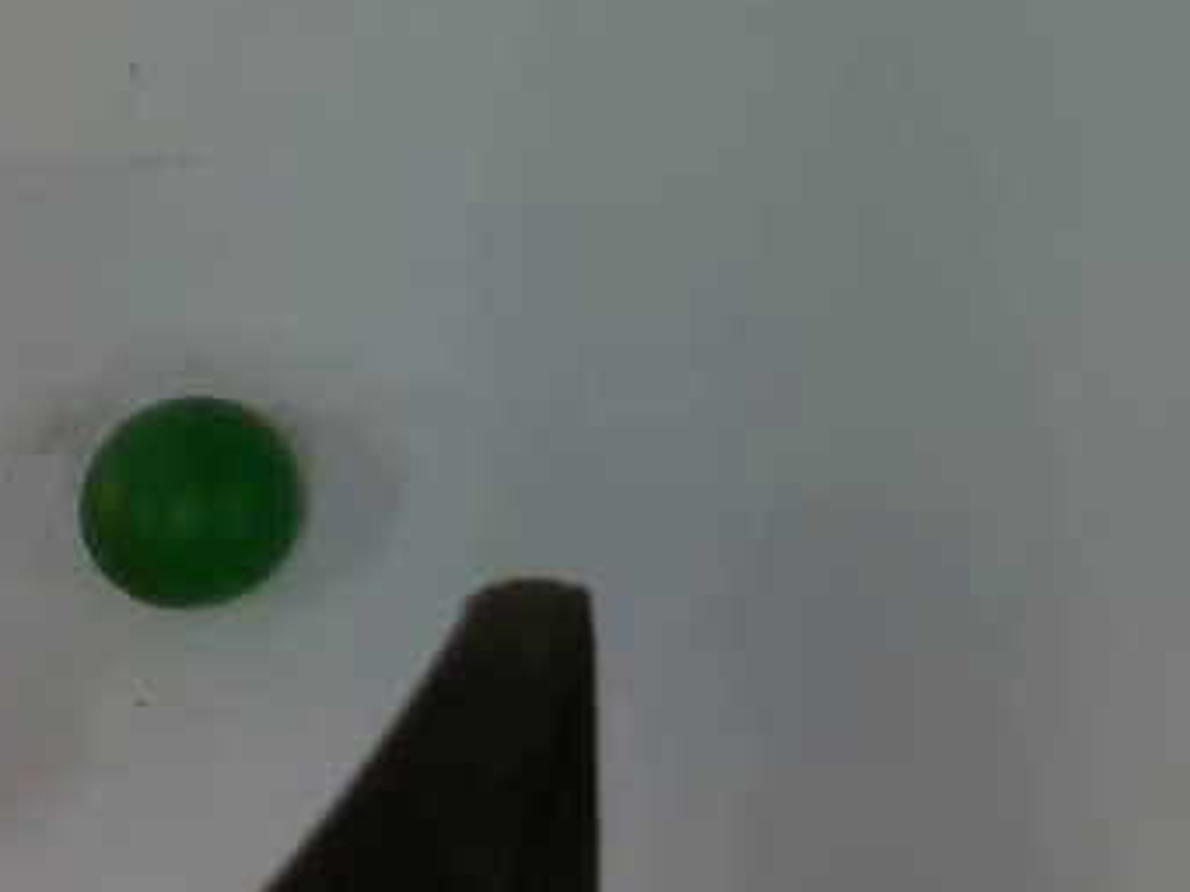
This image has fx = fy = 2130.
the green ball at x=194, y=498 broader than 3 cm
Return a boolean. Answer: True
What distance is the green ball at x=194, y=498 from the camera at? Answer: The depth is 43.3 cm.
